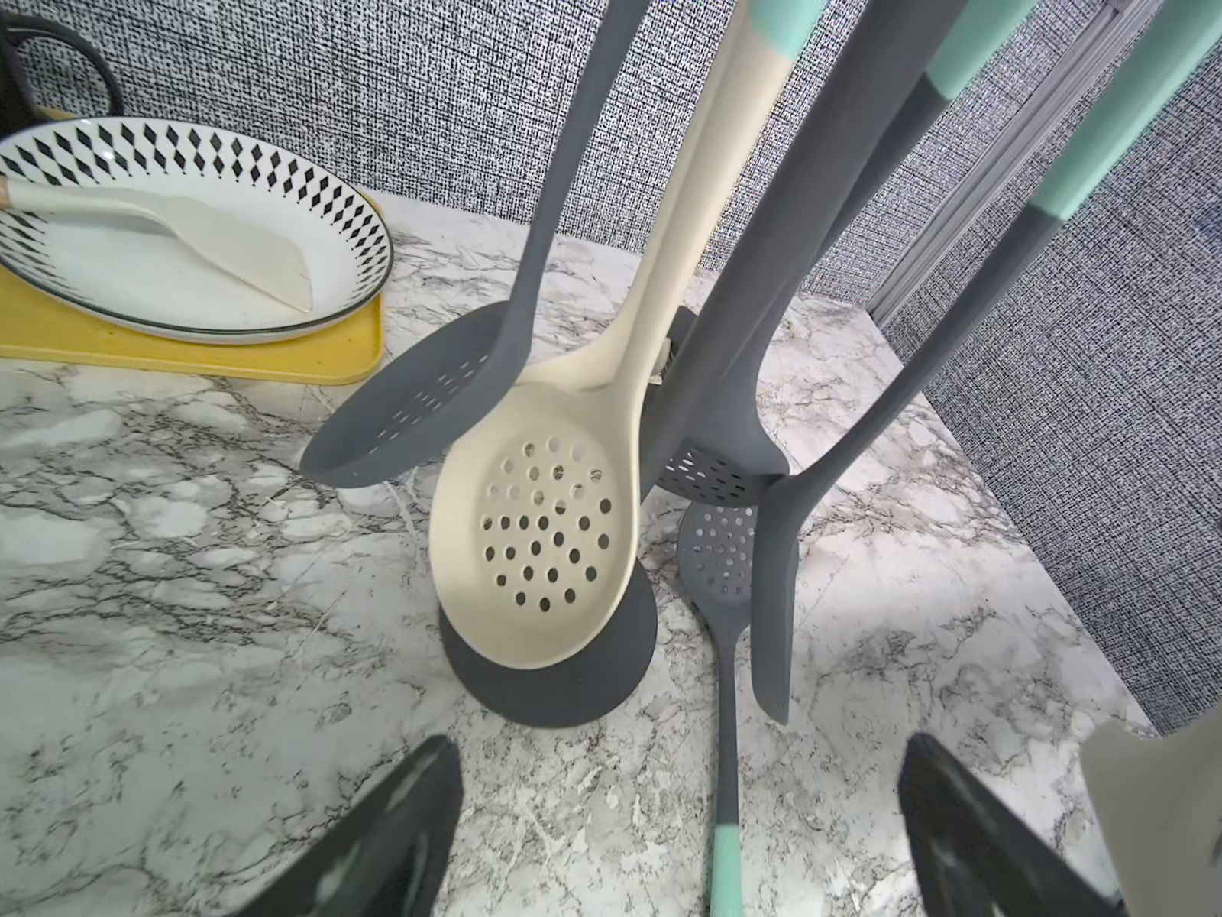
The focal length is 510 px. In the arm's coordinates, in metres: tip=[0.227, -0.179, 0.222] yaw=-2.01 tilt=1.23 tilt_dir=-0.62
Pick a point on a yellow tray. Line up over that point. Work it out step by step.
Yellow tray: pixel (331, 358)
Going straight down, the gripper lands at: (470, 872)
Gap right in the image ≈ -0.159 m
Gap up in the image ≈ 0.259 m
Image right, in the arm's axes = (cos(yaw), sin(yaw)) = (cos(-2.01), sin(-2.01)) = (-0.425, -0.905)
Image up, in the arm's axes = (-sin(yaw), cos(yaw)) = (0.905, -0.425)
Move = gap right × image right + gap up × image up = -0.159 × (-0.425, -0.905) + 0.259 × (0.905, -0.425) = (0.302, 0.034) m
New position = tip + move = (0.227, -0.179) + (0.302, 0.034) = (0.529, -0.145) m
Length of the move = √(0.302² + 0.034²) = 0.304 m
Lined up before moving (within 0.02 m)? 0.304 ≥ 0.02, so no
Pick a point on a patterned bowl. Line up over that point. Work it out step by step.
Patterned bowl: pixel (112, 265)
Going straight down, the gripper lands at: (470, 872)
Gap right in the image ≈ -0.275 m
Gap up in the image ≈ 0.260 m
Image right, in the arm's axes = (cos(yaw), sin(yaw)) = (cos(-2.01), sin(-2.01)) = (-0.425, -0.905)
Image up, in the arm's axes = (-sin(yaw), cos(yaw)) = (0.905, -0.425)
Move = gap right × image right + gap up × image up = -0.275 × (-0.425, -0.905) + 0.260 × (0.905, -0.425) = (0.352, 0.138) m
New position = tip + move = (0.227, -0.179) + (0.352, 0.138) = (0.579, -0.041) m
Length of the move = √(0.352² + 0.138²) = 0.378 m
Lined up before moving (within 0.02 m)? 0.378 ≥ 0.02, so no
